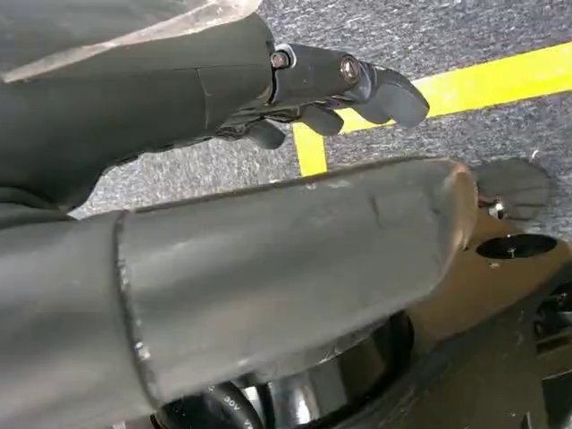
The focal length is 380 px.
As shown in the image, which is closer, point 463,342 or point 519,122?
point 463,342

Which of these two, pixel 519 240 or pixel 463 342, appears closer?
pixel 463 342

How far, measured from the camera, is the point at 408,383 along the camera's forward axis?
5.03 inches

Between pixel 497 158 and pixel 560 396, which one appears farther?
pixel 497 158

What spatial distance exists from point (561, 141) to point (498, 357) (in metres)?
0.474

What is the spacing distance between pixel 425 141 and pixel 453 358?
517 mm

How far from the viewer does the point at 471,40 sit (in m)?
0.523

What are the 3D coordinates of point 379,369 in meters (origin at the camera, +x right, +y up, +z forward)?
(0.033, -0.054, 0.130)

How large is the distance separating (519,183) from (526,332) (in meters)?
0.445

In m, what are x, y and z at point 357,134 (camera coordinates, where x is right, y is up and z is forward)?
(0.127, 0.140, 0.663)

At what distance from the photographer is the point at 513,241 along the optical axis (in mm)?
248

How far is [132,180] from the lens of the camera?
3.551 feet

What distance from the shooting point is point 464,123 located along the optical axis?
1.823 ft

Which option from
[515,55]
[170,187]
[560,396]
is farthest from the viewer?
[170,187]

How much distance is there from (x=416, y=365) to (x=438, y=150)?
20.49 inches

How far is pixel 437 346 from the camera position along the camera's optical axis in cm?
14.0

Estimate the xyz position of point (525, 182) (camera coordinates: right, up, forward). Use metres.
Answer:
(0.350, 0.047, 0.523)

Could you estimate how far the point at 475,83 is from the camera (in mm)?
533

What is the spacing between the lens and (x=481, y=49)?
1.700 ft

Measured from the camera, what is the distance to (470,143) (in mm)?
557

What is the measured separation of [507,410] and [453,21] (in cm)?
54.6

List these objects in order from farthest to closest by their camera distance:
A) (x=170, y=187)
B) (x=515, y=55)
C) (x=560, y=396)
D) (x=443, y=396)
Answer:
1. (x=170, y=187)
2. (x=515, y=55)
3. (x=560, y=396)
4. (x=443, y=396)

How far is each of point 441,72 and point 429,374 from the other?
0.538 meters
